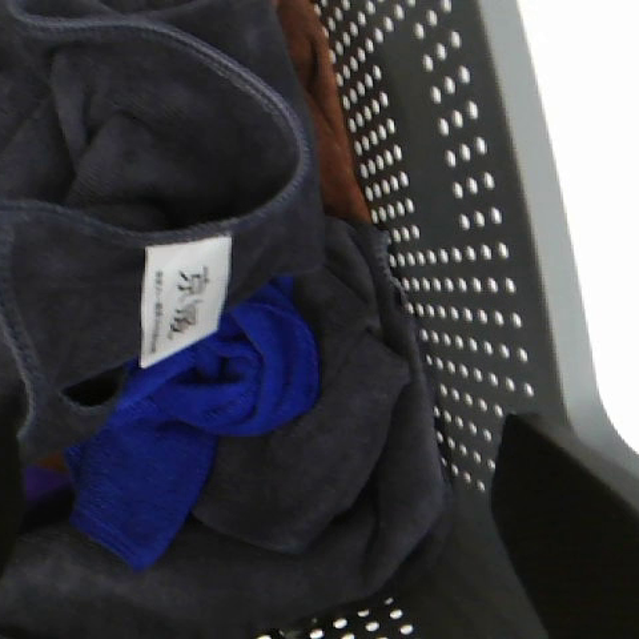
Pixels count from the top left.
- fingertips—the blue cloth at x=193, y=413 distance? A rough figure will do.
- about 14 cm
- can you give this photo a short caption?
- A jumble of soft cloths sits in a gray plastic basket with small holes in its sides.
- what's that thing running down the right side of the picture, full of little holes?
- the side of a gray plastic basket
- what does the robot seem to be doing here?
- probably picking up cloths or sorting laundry
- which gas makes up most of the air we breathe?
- nitrogen
